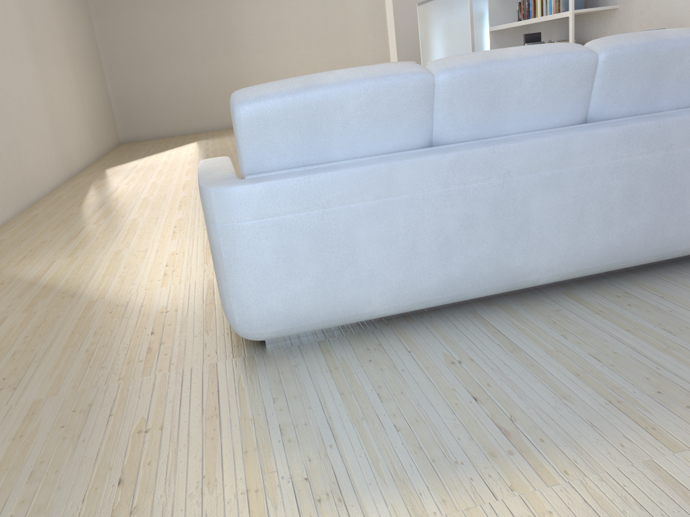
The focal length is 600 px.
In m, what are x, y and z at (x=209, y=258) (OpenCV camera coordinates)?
(-0.71, 0.00, 3.12)

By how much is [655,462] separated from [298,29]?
11446 millimetres

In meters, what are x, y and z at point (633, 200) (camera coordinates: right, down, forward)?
(1.00, -0.20, 2.06)

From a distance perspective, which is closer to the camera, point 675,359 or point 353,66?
point 675,359

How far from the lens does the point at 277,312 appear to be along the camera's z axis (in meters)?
1.89

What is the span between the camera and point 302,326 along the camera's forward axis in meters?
1.94

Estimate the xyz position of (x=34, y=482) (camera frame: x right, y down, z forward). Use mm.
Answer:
(-750, 542, 1445)

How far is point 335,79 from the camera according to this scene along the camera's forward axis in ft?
6.03

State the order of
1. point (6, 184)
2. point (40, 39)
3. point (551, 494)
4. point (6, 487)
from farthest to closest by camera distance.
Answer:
point (40, 39)
point (6, 184)
point (6, 487)
point (551, 494)

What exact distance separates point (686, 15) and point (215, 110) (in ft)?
28.8

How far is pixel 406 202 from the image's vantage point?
6.17ft

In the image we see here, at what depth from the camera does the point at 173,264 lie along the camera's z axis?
3.09m

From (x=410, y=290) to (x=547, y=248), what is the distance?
1.64ft

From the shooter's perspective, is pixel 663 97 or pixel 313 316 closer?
pixel 313 316

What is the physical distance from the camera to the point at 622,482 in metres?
1.21

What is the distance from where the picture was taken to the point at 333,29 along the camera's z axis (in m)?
11.6

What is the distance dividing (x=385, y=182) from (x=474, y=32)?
5.39 metres

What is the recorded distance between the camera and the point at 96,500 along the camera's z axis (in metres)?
1.35

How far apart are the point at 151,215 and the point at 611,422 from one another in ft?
12.1

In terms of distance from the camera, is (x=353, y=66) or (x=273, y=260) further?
(x=353, y=66)

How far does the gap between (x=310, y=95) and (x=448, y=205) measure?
1.81 feet

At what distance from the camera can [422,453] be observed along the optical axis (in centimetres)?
137

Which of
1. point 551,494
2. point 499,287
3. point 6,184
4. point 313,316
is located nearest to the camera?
point 551,494
